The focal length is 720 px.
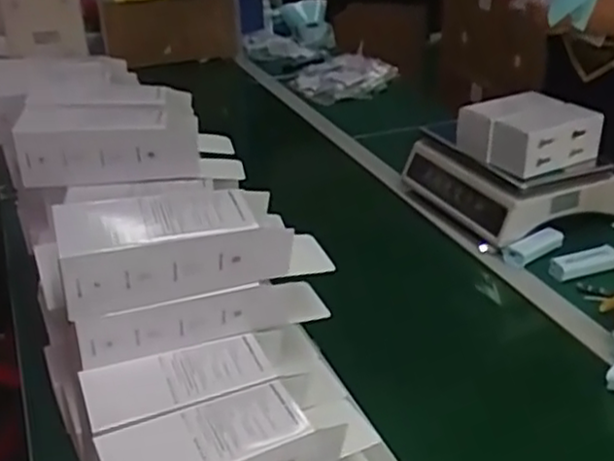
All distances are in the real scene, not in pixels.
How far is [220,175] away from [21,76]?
0.293 metres

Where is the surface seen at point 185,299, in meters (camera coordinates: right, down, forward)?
(-0.106, 0.060, 0.638)

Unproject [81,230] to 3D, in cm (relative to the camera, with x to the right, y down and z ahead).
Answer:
(-17.8, 0.0, 58.1)

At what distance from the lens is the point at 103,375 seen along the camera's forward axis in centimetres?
65.0

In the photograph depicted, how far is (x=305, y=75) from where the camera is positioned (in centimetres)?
192.4

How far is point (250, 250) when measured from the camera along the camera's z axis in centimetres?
63.3

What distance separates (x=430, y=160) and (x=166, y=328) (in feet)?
2.294

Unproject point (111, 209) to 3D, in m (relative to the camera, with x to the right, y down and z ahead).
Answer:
(-0.164, -0.018, 0.615)

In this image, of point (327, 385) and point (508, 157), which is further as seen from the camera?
point (508, 157)

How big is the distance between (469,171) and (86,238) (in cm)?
75.1

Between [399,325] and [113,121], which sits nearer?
[113,121]

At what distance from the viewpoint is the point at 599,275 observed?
1036mm

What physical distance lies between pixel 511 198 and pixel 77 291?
689mm

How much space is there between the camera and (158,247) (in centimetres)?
58.6

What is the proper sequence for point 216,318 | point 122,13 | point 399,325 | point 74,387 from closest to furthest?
point 216,318, point 74,387, point 399,325, point 122,13

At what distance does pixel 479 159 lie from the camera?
3.777 feet

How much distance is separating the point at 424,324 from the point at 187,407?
73.8cm

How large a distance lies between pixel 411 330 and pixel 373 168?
1.073ft

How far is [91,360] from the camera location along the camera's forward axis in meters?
0.635

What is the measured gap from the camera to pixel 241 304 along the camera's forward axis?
67.5 centimetres

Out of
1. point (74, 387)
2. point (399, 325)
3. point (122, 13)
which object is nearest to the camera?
point (74, 387)

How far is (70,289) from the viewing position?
58.9cm

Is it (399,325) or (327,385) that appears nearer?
(327,385)
